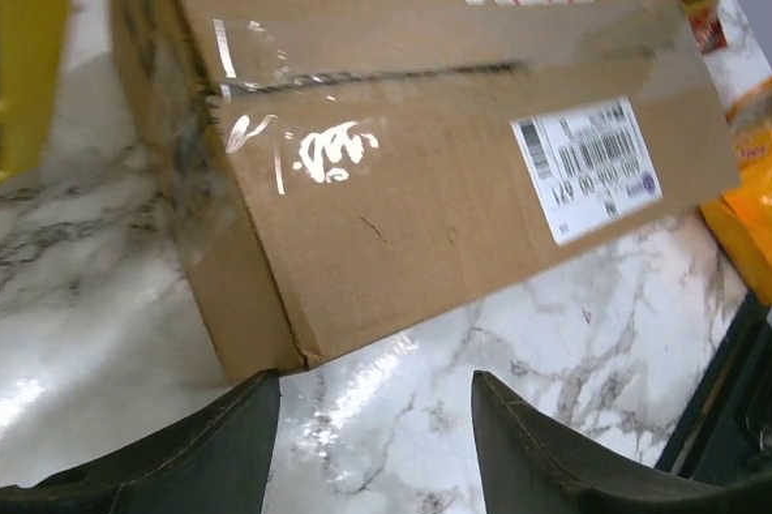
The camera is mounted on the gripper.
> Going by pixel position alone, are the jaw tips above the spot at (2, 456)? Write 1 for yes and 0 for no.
1
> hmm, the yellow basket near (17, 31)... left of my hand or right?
left
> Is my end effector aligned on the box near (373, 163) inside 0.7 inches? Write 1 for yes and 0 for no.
0
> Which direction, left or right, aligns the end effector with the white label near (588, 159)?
right
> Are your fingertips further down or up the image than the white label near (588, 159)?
down
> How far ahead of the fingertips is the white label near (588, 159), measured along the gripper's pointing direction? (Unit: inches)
3.5
